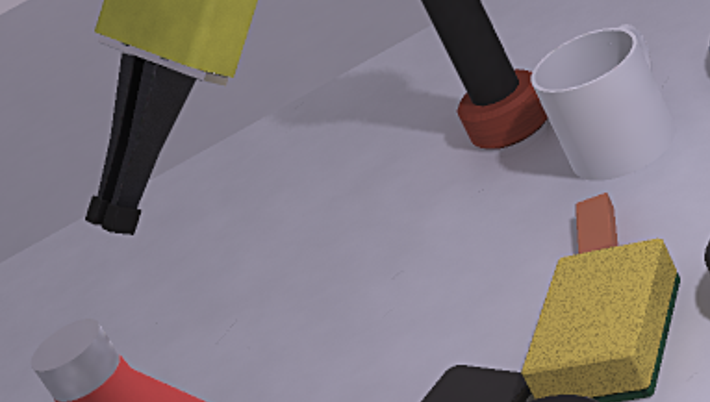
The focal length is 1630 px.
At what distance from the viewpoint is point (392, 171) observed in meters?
1.353

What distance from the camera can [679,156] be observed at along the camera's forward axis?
1164 millimetres

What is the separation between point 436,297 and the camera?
1158mm

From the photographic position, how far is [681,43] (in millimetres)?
1305

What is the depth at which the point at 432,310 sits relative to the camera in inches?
45.14

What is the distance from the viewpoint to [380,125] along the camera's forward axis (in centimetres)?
143.7

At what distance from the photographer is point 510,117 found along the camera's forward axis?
4.193 feet

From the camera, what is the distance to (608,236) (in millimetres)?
1091

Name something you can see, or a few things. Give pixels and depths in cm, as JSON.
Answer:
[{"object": "sponge", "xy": [605, 325], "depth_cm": 97.6}]
